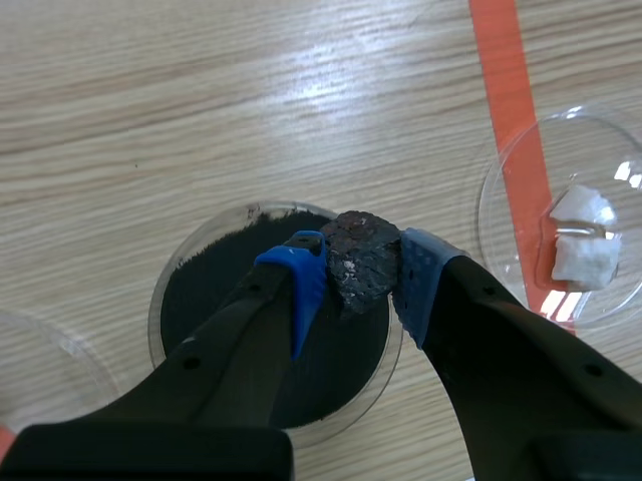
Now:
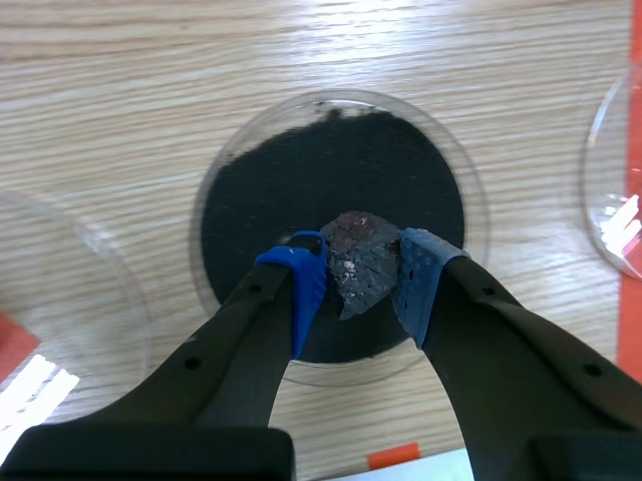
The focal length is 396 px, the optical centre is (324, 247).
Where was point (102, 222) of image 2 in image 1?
[76, 327]
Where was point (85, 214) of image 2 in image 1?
[61, 322]
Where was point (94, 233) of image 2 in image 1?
[69, 337]
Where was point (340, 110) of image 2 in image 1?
[268, 214]
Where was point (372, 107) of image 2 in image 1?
[294, 209]
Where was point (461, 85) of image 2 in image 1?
[365, 183]
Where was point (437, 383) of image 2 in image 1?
[385, 436]
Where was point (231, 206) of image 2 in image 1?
[185, 302]
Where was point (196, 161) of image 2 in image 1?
[152, 268]
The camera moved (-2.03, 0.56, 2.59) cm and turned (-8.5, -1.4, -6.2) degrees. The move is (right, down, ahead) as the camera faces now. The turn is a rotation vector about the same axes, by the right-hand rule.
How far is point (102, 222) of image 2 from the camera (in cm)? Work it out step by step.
Same point in image 1: (76, 327)
Lens distortion: small
Corrected for the turn = (76, 327) rotated by (8.5, 1.4, 6.2) degrees = (89, 241)
Parallax in y = 241 - 222 = 19 px
Pixels from centre = 241 - 247 = -6 px
Depth = (focal length · move down - pixels from centre · move ahead) / parallax = (396 · 0.56 - (-6) · 2.59) / 19 = (221.76 - (-15.54)) / 19 = 237.3 / 19 = 12.5 cm
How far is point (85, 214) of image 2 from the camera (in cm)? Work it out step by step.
Same point in image 1: (61, 322)
Lens distortion: small
Corrected for the turn = (61, 322) rotated by (8.5, 1.4, 6.2) degrees = (74, 234)
Parallax in y = 234 - 214 = 20 px
Pixels from centre = 234 - 247 = -13 px
Depth = (focal length · move down - pixels from centre · move ahead) / parallax = (396 · 0.56 - (-13) · 2.59) / 20 = (221.76 - (-33.67)) / 20 = 255.43 / 20 = 12.8 cm
